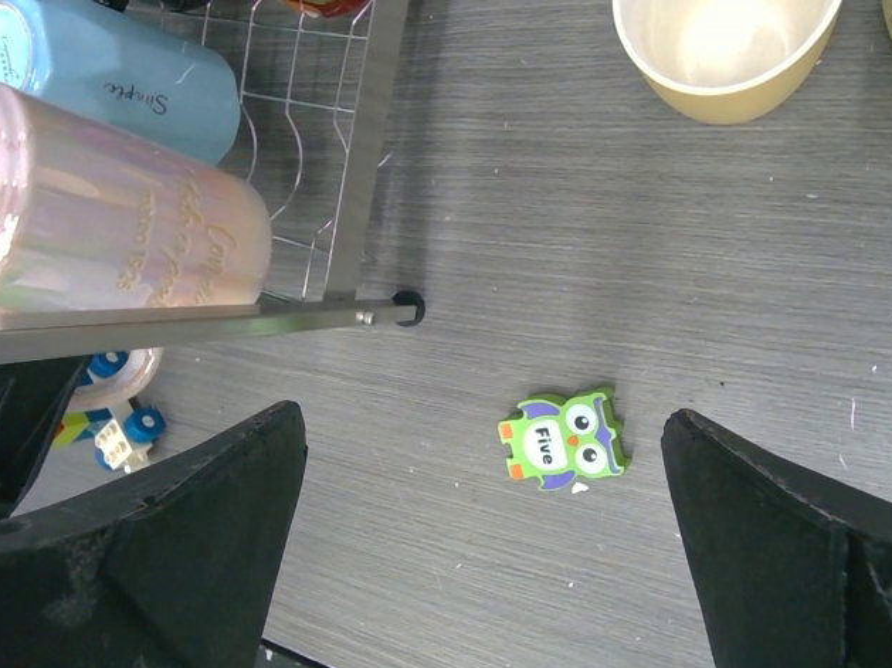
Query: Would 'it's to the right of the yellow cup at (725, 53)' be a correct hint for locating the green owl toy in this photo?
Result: no
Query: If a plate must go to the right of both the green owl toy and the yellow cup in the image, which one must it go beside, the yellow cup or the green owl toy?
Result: the yellow cup
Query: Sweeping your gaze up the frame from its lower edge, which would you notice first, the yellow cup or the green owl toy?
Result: the green owl toy
